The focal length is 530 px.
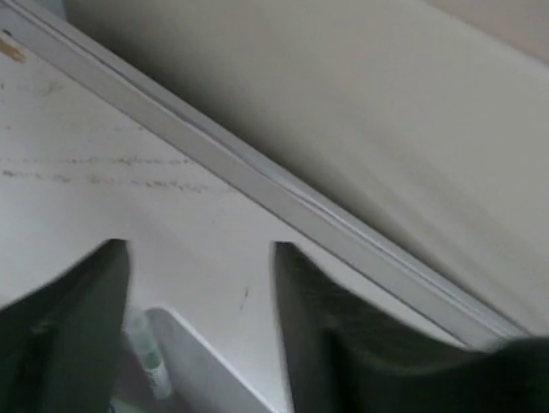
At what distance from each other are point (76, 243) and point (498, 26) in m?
0.268

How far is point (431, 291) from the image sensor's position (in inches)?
16.93

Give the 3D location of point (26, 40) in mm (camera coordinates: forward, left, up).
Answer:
(368, 184, 123)

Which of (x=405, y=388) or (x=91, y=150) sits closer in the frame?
(x=405, y=388)

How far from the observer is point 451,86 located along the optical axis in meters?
0.292

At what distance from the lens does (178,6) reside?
36.1cm

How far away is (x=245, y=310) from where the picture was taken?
1.169 feet

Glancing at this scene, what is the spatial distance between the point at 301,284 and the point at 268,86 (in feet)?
0.937

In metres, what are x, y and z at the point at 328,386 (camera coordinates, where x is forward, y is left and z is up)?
(0.079, -0.008, -0.026)

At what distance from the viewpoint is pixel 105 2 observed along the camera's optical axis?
40.5 cm

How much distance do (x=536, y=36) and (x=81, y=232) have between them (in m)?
0.277

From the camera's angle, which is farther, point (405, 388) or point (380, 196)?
point (380, 196)

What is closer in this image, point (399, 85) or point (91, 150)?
point (399, 85)

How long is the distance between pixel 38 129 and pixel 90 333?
28.0 centimetres

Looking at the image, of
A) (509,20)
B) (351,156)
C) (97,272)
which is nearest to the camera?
(97,272)

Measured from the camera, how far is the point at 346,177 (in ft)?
1.330

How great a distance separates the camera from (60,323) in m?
0.084

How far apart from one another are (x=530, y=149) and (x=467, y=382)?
0.940 ft

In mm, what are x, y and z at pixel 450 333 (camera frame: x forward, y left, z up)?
(420, -134, -97)

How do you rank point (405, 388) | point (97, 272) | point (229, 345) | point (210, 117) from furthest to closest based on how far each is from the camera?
point (210, 117), point (229, 345), point (97, 272), point (405, 388)

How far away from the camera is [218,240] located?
1.202ft

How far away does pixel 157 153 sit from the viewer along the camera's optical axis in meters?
0.371

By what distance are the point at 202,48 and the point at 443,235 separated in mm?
224
